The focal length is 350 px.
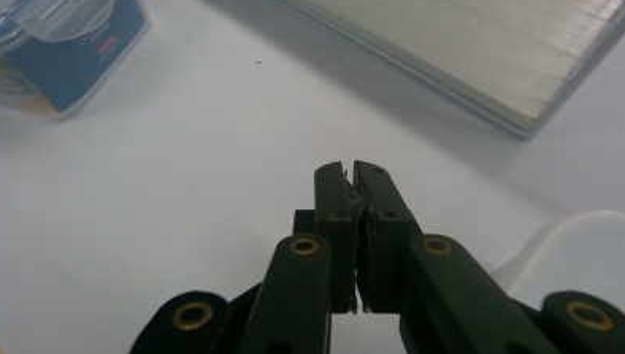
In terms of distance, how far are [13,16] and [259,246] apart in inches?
6.46

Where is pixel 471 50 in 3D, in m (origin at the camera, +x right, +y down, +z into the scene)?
(0.104, -0.083, 0.220)

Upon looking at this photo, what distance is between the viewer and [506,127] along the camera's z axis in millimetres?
203

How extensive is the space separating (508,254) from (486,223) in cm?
1.8

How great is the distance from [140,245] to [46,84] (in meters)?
0.11

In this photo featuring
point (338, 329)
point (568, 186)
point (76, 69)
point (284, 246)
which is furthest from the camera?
point (76, 69)

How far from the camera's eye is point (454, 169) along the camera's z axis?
19.4 cm

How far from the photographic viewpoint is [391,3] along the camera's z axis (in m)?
0.25

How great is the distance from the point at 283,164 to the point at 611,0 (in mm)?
267

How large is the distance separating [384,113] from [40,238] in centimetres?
20.3

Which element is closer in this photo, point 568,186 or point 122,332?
point 122,332

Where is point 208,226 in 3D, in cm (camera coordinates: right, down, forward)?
(-5.4, 2.6, 18.2)

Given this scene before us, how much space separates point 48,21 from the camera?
18.1 centimetres

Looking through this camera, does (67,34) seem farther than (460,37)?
No

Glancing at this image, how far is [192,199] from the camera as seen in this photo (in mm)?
190

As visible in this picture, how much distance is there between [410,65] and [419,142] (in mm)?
57

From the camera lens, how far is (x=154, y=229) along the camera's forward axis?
0.18 m

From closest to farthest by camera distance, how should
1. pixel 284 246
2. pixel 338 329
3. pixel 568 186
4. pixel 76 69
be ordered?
pixel 284 246 < pixel 338 329 < pixel 568 186 < pixel 76 69

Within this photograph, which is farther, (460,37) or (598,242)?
(460,37)

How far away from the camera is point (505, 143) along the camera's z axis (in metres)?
0.20

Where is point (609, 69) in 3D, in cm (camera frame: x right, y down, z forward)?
(19.9, -7.2, 22.4)

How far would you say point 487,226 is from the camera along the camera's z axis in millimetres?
176

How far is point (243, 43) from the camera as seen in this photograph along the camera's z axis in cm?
25.2
